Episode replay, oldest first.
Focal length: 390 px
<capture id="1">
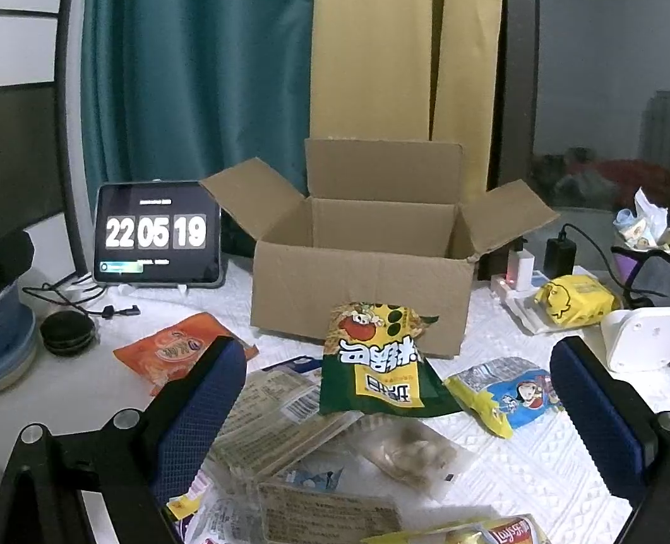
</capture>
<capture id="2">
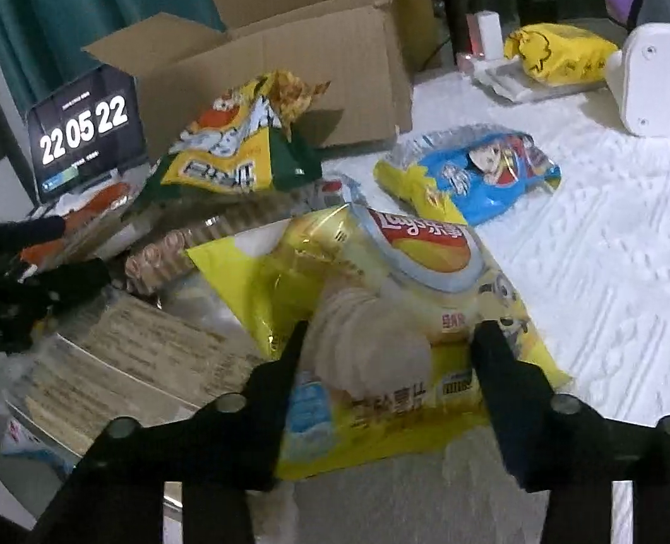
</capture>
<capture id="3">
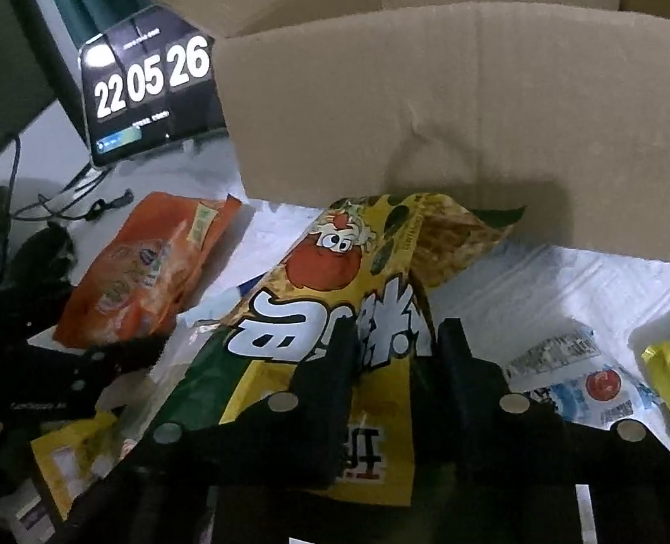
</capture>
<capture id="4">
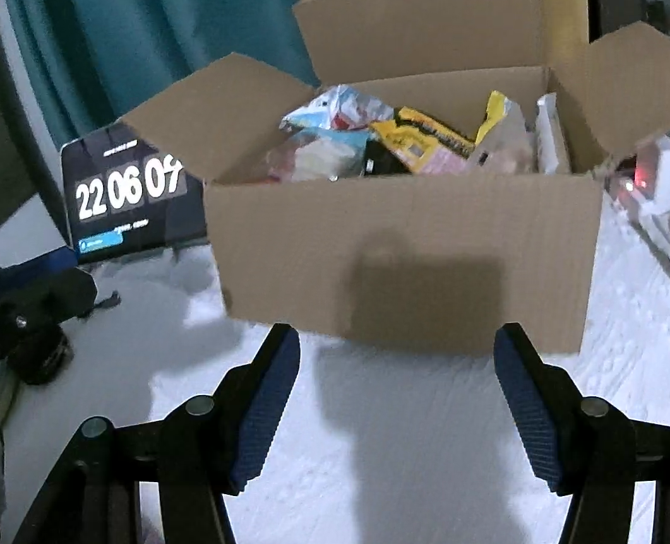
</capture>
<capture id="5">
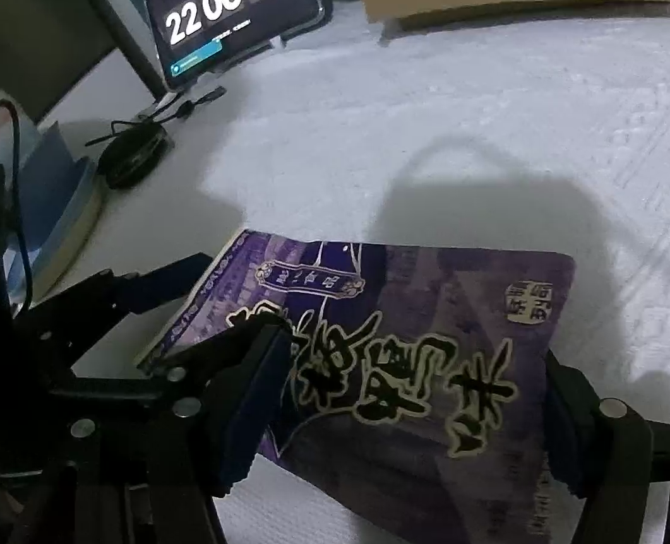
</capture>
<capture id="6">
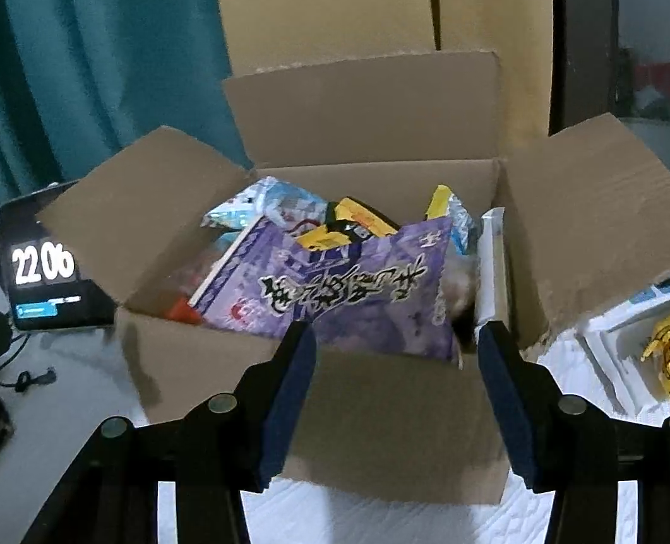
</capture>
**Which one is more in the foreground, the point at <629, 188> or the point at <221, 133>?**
The point at <629, 188>.

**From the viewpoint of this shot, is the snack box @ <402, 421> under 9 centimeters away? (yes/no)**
No.

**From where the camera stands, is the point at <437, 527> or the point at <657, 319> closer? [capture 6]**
The point at <437, 527>.

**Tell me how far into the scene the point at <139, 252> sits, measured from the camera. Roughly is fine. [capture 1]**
62 centimeters.

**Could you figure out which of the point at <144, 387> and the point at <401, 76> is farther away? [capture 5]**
The point at <401, 76>.

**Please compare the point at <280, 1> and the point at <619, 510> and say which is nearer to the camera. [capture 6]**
The point at <619, 510>.

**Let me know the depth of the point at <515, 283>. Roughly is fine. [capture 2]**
18 centimeters.

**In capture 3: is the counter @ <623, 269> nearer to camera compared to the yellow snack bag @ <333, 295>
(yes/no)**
No.

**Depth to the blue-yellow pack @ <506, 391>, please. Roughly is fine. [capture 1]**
35 centimeters.

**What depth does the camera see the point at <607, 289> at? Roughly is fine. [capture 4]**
26 centimeters.

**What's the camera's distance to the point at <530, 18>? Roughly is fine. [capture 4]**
28 centimeters.

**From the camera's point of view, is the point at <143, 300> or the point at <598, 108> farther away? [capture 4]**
The point at <143, 300>.

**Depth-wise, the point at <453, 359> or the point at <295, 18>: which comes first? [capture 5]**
The point at <453, 359>.

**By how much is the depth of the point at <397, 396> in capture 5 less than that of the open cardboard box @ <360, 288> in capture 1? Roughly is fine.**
34 centimeters.

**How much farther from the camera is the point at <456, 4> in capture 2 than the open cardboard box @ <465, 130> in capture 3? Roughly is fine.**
29 centimeters.

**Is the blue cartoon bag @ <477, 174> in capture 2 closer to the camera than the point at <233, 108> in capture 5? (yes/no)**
Yes.

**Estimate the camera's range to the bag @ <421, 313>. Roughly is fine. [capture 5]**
13 centimeters.

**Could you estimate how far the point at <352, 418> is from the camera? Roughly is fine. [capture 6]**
20 centimeters.

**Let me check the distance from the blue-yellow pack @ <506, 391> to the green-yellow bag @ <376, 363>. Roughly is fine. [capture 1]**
14 centimeters.

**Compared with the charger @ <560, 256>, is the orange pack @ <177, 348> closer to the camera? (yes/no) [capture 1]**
Yes.

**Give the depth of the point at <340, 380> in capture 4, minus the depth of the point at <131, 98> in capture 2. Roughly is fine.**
-21 centimeters.

